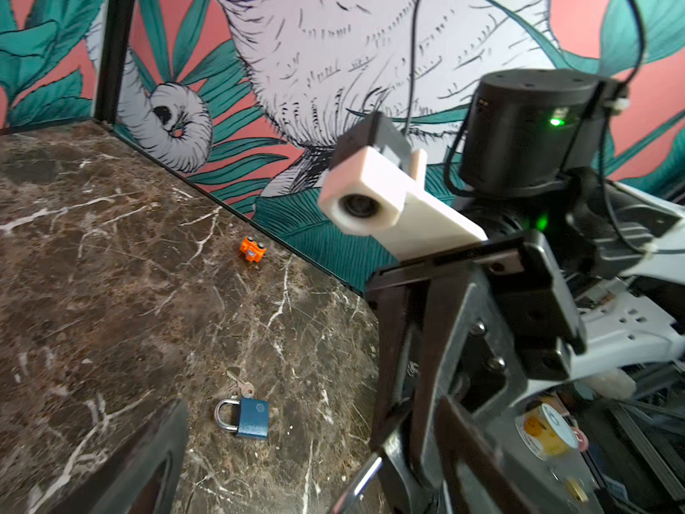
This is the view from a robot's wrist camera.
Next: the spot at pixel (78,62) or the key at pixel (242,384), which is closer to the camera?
the key at pixel (242,384)

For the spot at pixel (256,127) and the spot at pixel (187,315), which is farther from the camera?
the spot at pixel (256,127)

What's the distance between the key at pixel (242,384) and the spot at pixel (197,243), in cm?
23.4 cm

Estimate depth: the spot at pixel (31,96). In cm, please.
41.5 cm

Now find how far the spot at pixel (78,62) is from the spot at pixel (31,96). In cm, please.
10.4 cm

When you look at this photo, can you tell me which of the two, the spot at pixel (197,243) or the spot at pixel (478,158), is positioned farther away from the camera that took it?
the spot at pixel (197,243)

